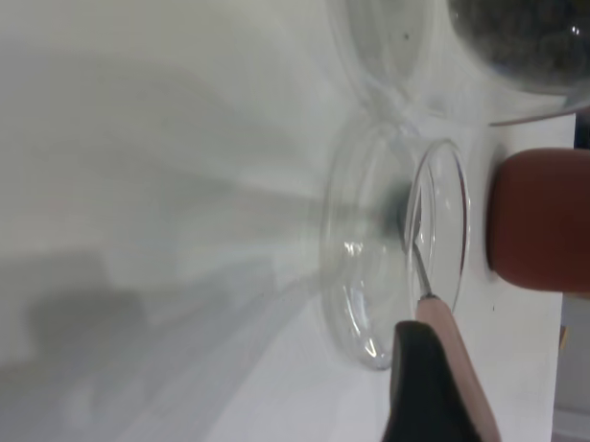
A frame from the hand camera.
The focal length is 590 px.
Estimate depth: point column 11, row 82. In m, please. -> Roughly 0.095 m.
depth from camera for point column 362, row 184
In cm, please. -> Around 21.1 cm.
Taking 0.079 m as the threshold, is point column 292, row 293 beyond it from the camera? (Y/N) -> Y.
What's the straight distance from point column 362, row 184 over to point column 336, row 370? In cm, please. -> They're about 6.7 cm apart.
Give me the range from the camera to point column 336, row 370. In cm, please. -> Close to 20.5 cm.
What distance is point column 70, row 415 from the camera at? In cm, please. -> Estimated at 10.9 cm.
